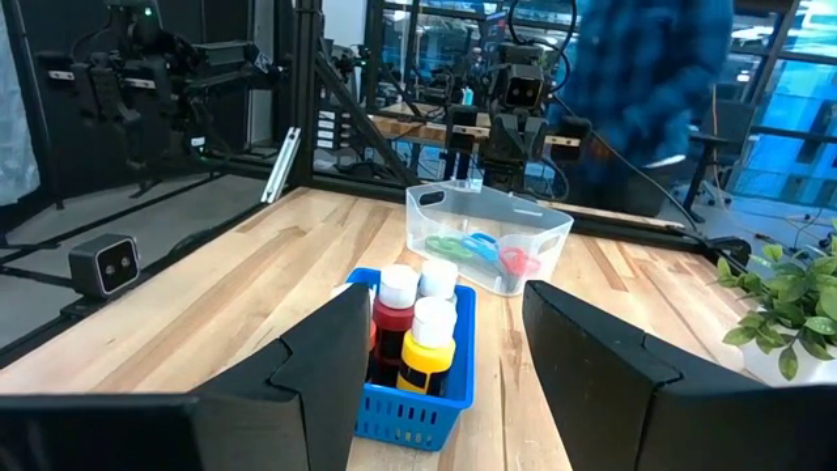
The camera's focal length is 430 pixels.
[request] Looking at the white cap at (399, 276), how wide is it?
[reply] 2.5 centimetres.
